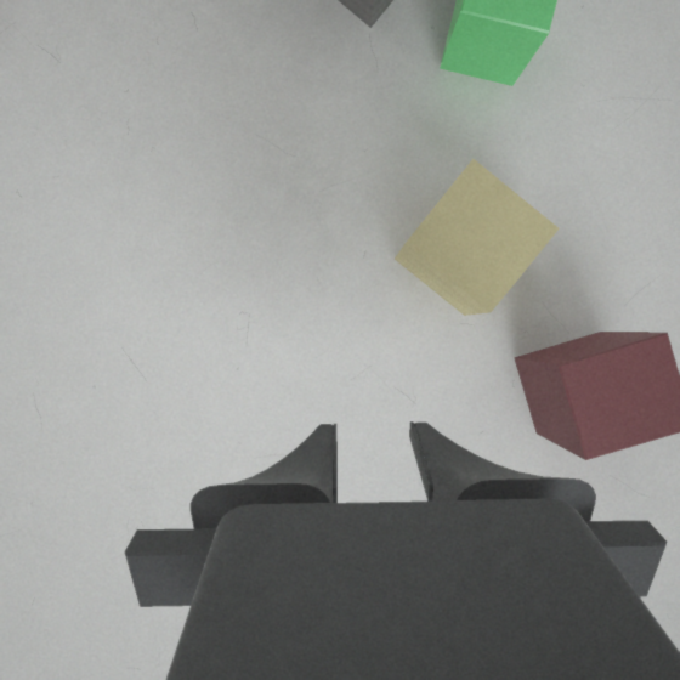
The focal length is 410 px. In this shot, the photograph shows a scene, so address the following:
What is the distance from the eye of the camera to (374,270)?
15.1 cm

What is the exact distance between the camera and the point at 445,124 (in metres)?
0.149

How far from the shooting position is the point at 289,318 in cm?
15.1

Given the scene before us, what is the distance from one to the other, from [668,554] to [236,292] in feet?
0.619

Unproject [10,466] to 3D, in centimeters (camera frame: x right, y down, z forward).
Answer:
(-12.4, 4.8, 15.4)

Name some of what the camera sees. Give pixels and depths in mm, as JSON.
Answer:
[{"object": "block", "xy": [476, 242], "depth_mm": 123}]

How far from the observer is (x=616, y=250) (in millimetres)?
150

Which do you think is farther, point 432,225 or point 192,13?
point 192,13

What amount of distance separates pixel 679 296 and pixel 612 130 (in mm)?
66

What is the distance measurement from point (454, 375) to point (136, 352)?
11.9 centimetres

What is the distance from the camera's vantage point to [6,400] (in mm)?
153

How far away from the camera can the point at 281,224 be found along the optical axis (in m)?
0.150

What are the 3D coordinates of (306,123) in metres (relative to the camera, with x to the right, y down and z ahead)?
(-0.012, -0.079, 0.149)

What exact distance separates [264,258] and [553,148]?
0.113 m

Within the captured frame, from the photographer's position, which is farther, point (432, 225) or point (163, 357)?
point (163, 357)

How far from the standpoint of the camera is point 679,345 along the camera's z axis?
15.0cm

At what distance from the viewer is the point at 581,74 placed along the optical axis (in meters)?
0.148
